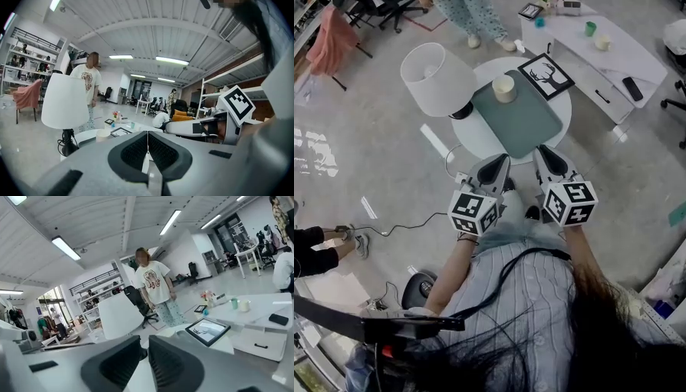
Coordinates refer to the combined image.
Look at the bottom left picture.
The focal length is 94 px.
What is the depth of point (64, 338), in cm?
352.6
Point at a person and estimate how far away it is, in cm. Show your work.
Position in the image: (154, 286)
Opposite edges: (141, 291), (171, 282)
Size in pixels = √((171 - 141)² + (291 - 282)²) = 31 px
Physical size ≈ 48.1 cm
Depth = focal length · physical size / size in pixels = 94 · 48.1 / 31 = 145.9 cm
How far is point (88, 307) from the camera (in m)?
3.399
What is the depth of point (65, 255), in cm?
236.0
